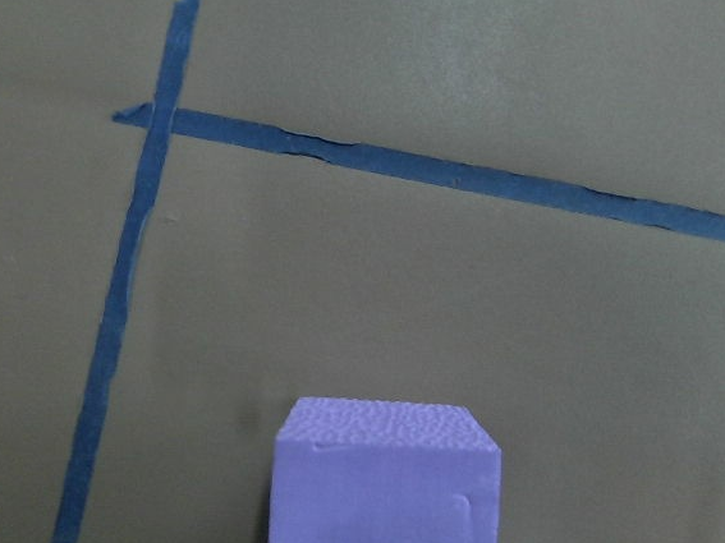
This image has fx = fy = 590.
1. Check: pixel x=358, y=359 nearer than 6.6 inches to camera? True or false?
false
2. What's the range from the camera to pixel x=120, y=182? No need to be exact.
Around 9 inches.
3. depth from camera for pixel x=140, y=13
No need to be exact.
It's 9 inches away.
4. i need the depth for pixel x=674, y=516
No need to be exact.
The depth is 8 inches.
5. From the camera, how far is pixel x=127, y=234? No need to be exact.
It's roughly 9 inches from the lens.
